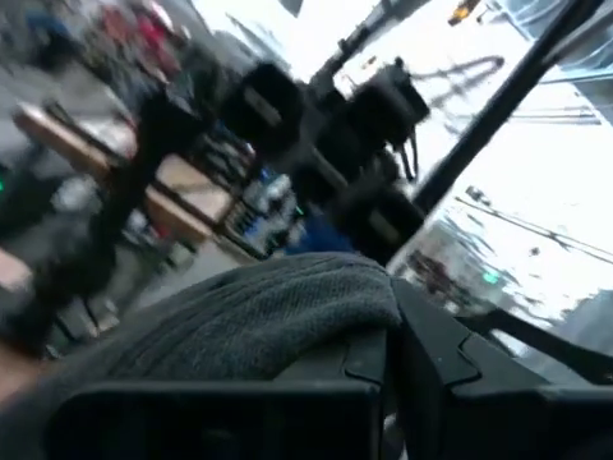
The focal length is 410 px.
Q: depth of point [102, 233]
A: ~24.5 inches
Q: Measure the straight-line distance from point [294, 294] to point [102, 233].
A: ~24.0 inches
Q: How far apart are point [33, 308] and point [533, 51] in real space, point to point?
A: ~32.3 inches
